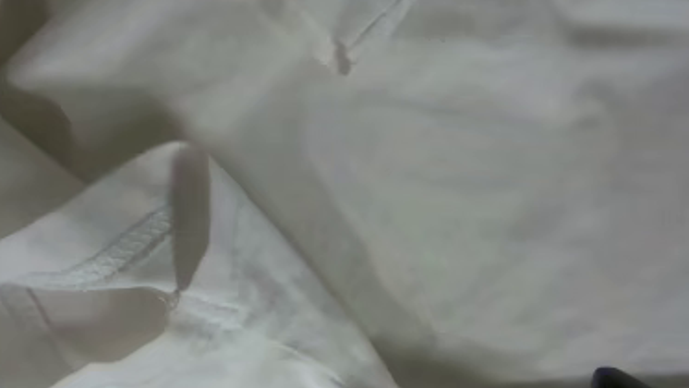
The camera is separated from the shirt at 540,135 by 20.9 centimeters.
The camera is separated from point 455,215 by 20.4 centimeters.
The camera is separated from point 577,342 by 23.9 centimeters.
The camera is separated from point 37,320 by 15.8 centimeters.
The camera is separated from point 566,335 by 23.6 centimeters.
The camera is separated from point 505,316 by 22.2 centimeters.
